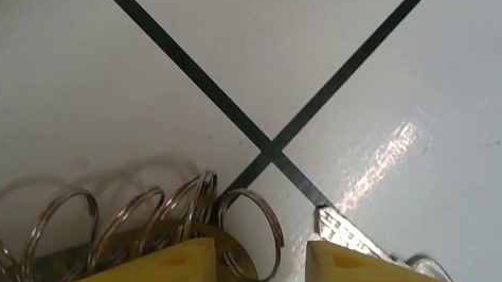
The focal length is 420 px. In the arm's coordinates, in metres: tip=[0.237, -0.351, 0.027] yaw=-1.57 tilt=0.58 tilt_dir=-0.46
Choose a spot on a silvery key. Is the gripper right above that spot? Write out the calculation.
Silvery key: at (343, 230)
Spot straight below the gripper: (241, 240)
Offset right in the image ≈ 0.030 m
Offset up in the image ≈ 0.001 m
Image right, in the arm's axes = (cos(yaw), sin(yaw)) = (cos(-1.57), sin(-1.57)) = (0.001, -1.000)
Image up, in the arm's axes = (-sin(yaw), cos(yaw)) = (1.000, 0.001)
Move = offset right · image right + offset up · image up = 0.030 · (0.001, -1.000) + 0.001 · (1.000, 0.001) = (0.001, -0.030) m
Target = tip + move = (0.237, -0.351) + (0.001, -0.030) = (0.238, -0.381) m
Distance to move = √(0.001² + (-0.030)²) = 0.030 m
Lined up (within 0.02 m)? 0.030 ≥ 0.02, so no
